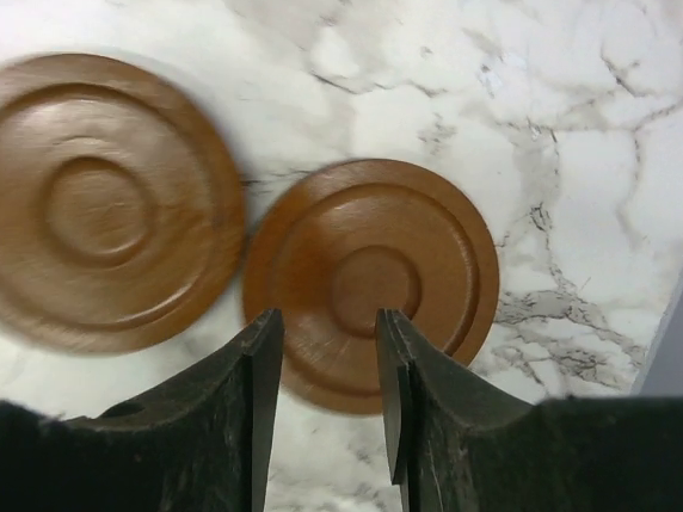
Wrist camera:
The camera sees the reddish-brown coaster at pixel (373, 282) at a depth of 19.5 cm.
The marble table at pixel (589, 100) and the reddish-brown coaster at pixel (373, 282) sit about 12.4 cm from each other.
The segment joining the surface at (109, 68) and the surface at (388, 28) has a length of 10.4 cm.
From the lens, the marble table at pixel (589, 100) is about 20.3 cm away.
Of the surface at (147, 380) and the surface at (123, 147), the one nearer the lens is the surface at (123, 147).
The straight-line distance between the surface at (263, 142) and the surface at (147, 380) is 10.9 cm.
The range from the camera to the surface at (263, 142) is 18.5 cm.
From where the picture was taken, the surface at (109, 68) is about 16.2 cm away.
